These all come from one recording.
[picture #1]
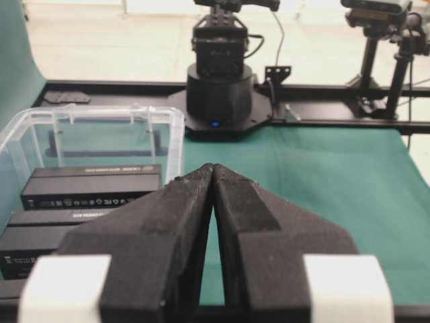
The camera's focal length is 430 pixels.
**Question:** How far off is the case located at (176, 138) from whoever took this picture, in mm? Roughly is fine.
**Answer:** 466 mm

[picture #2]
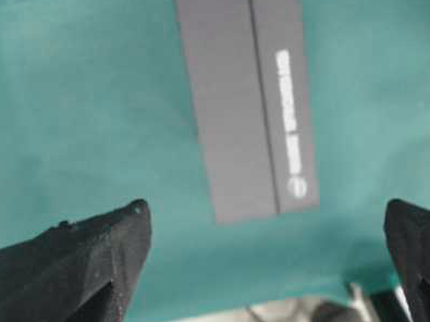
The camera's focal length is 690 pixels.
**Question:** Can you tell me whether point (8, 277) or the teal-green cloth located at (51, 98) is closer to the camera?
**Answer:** point (8, 277)

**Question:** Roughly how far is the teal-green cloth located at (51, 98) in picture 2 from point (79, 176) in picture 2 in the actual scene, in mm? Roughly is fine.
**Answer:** 51 mm

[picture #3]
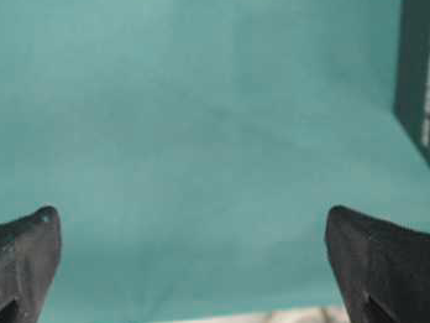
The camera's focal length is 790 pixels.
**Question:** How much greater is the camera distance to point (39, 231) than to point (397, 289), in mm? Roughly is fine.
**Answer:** 33 mm

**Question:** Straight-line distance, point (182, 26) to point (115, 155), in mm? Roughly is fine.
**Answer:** 82 mm

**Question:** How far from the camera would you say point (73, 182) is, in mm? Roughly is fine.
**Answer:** 445 mm

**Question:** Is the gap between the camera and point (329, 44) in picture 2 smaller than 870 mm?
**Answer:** yep

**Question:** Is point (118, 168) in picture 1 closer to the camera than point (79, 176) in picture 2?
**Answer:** nope

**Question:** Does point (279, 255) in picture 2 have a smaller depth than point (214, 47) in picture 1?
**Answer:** yep

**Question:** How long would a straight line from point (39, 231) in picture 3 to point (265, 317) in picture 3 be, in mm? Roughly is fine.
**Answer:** 366 mm

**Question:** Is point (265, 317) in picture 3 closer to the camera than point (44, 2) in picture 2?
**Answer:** nope

